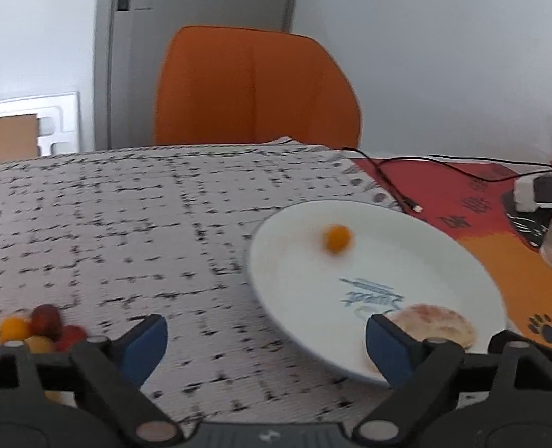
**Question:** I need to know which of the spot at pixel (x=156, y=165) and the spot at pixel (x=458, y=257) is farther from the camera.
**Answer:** The spot at pixel (x=156, y=165)

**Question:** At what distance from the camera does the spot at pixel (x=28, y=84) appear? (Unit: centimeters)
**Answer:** 126.1 centimeters

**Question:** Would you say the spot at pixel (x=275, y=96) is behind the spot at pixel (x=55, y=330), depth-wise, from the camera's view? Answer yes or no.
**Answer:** Yes

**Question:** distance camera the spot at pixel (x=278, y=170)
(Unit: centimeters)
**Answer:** 46.2 centimeters

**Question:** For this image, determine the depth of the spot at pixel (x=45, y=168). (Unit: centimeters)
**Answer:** 39.4 centimeters

